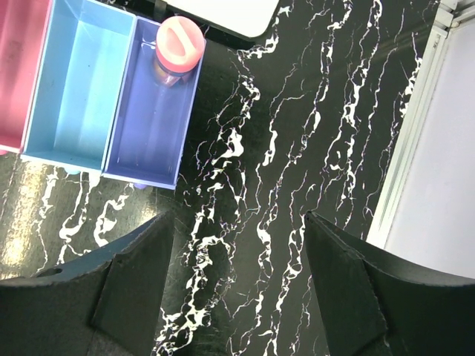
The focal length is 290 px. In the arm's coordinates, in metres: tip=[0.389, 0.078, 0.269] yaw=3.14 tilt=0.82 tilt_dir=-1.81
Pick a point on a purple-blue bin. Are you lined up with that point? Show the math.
Purple-blue bin: at (145, 141)
Going straight down, the gripper lands at: (193, 181)
Gap right in the picture ~ -0.061 m
Gap up in the picture ~ 0.055 m
Picture right, in the arm's axes = (cos(yaw), sin(yaw)) = (cos(3.14), sin(3.14)) = (-1.000, 0.002)
Picture up, in the arm's axes = (-sin(yaw), cos(yaw)) = (-0.002, -1.000)
Move = gap right * picture right + gap up * picture up = -0.061 * (-1.000, 0.002) + 0.055 * (-0.002, -1.000) = (0.061, -0.055) m
Goal = tip + move = (0.389, 0.078) + (0.061, -0.055) = (0.450, 0.023) m
Distance to move = sqrt(0.061**2 + (-0.055)**2) = 0.082 m
Lined up (within 0.02 m)? 0.082 >= 0.02, so no
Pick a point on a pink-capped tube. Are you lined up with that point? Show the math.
Pink-capped tube: at (177, 43)
Going straight down, the gripper lands at: (193, 181)
Gap right in the picture ~ -0.023 m
Gap up in the picture ~ 0.130 m
Picture right, in the arm's axes = (cos(yaw), sin(yaw)) = (cos(3.14), sin(3.14)) = (-1.000, 0.002)
Picture up, in the arm's axes = (-sin(yaw), cos(yaw)) = (-0.002, -1.000)
Move = gap right * picture right + gap up * picture up = -0.023 * (-1.000, 0.002) + 0.130 * (-0.002, -1.000) = (0.023, -0.130) m
Goal = tip + move = (0.389, 0.078) + (0.023, -0.130) = (0.412, -0.052) m
Distance to move = sqrt(0.023**2 + (-0.130)**2) = 0.132 m
Lined up (within 0.02 m)? 0.132 >= 0.02, so no
